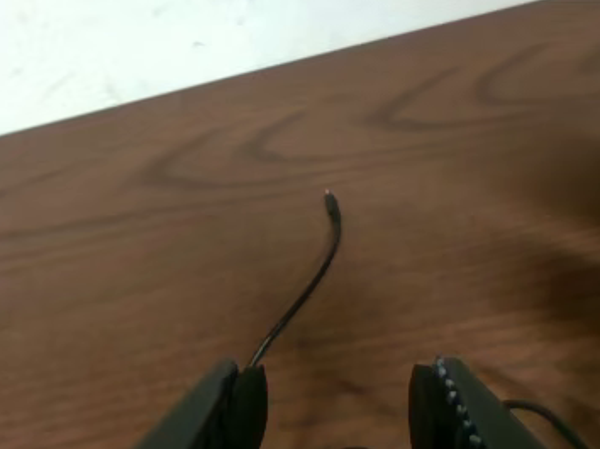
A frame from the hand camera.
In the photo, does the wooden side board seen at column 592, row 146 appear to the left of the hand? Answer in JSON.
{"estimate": false}
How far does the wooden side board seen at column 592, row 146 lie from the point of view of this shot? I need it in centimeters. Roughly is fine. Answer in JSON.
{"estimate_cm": 44}
